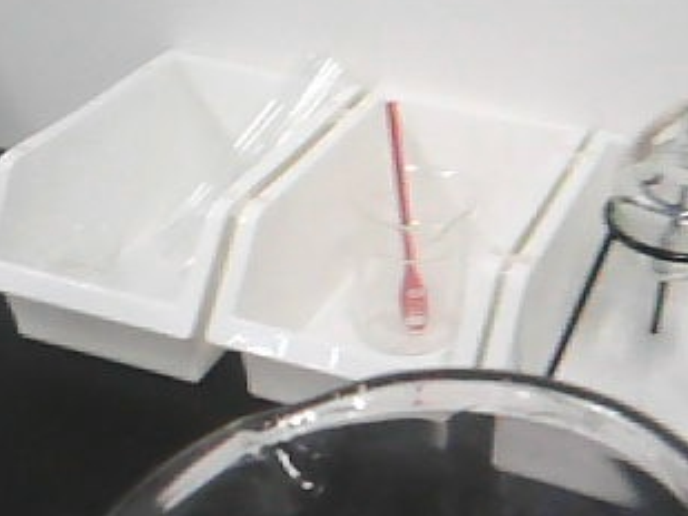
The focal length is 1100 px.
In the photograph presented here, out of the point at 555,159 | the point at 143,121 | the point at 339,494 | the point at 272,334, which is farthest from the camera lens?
the point at 143,121

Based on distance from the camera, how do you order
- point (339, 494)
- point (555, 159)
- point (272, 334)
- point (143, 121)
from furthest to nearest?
point (143, 121)
point (555, 159)
point (272, 334)
point (339, 494)

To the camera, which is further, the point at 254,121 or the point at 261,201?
the point at 254,121

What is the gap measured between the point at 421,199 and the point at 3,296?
11.21 inches

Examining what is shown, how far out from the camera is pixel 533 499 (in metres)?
0.119

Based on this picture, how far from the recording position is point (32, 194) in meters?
0.691

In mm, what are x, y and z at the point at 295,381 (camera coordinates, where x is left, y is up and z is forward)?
(28, -70, 623)

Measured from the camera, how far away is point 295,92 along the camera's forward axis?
30.57 inches

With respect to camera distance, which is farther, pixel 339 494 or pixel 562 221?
pixel 562 221

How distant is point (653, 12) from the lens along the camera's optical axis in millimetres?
652

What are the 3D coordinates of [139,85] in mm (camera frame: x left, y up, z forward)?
(139, 118, 772)

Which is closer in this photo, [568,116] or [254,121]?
[568,116]

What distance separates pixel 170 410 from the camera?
0.647 meters

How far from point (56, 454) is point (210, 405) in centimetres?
8.8

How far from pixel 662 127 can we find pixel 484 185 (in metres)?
0.207

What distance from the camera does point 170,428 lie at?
2.079 ft

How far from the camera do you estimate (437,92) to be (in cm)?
74.2

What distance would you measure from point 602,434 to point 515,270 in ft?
1.488

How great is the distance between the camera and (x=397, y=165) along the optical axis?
2.240ft

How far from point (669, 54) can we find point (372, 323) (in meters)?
0.248

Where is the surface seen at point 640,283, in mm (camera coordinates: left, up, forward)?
(-183, -16, 667)

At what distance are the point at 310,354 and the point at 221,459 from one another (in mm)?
475

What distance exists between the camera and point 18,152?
0.683 meters
